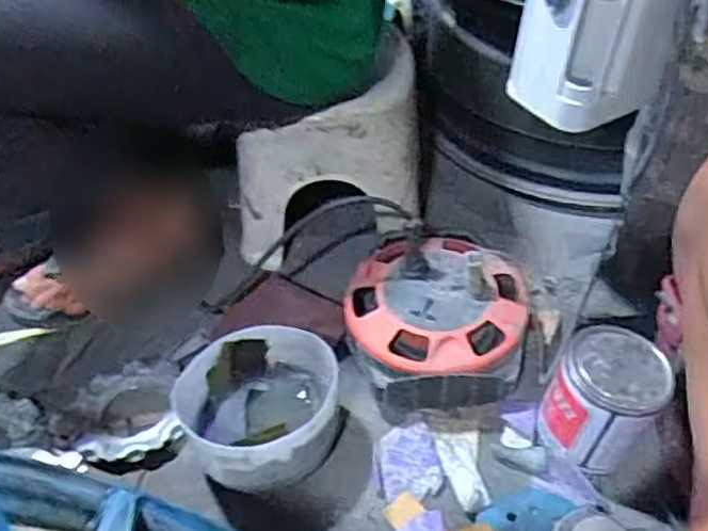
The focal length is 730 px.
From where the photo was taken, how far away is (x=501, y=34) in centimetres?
90.8

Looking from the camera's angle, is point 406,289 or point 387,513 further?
point 406,289

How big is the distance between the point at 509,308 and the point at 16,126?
57.1 cm

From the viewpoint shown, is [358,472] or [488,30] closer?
[358,472]

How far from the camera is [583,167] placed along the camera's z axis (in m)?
0.977

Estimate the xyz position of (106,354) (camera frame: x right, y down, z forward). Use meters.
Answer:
(-0.287, 0.103, 0.859)

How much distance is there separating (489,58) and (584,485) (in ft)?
1.817

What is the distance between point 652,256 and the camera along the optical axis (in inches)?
29.26

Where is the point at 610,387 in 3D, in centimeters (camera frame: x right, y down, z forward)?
(23.8, 11.3, 66.2)

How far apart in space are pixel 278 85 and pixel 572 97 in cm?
29.0

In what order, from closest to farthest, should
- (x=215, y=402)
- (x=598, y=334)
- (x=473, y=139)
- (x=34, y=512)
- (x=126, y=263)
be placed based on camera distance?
1. (x=34, y=512)
2. (x=598, y=334)
3. (x=215, y=402)
4. (x=126, y=263)
5. (x=473, y=139)

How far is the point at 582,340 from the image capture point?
0.703m

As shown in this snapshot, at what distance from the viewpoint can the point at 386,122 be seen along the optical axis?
83.9 centimetres

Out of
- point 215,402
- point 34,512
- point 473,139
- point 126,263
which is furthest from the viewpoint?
point 473,139

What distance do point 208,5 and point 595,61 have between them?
13.81 inches

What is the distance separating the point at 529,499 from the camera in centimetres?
71.5

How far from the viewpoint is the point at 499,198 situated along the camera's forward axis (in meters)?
1.031

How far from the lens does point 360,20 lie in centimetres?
74.5

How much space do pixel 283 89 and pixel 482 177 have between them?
0.412 metres

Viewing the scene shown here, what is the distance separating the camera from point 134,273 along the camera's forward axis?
3.006ft

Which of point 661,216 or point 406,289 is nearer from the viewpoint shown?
point 661,216

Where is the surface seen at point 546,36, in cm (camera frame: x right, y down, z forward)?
(16.6, -19.8, 61.9)

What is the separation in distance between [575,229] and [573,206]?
0.034 metres
